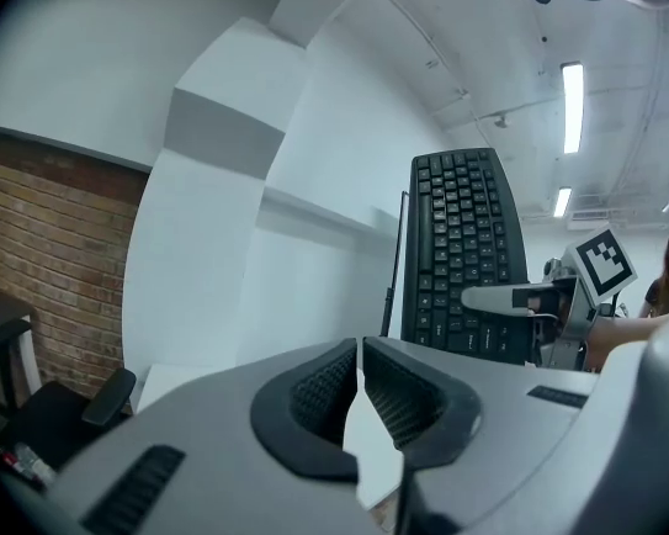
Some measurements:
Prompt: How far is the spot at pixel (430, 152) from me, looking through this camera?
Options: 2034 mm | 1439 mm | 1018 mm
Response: 1439 mm

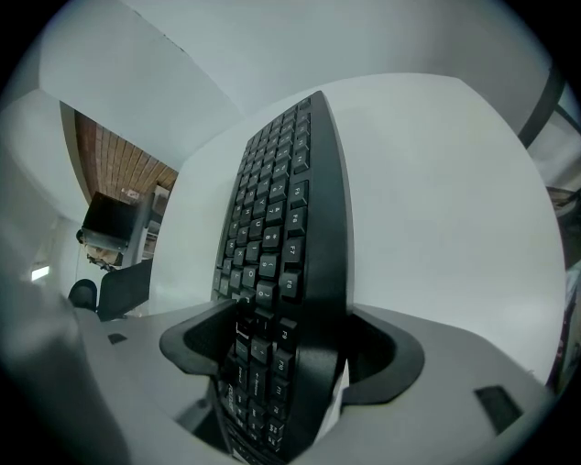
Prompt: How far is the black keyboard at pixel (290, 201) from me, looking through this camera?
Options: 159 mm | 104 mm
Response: 104 mm

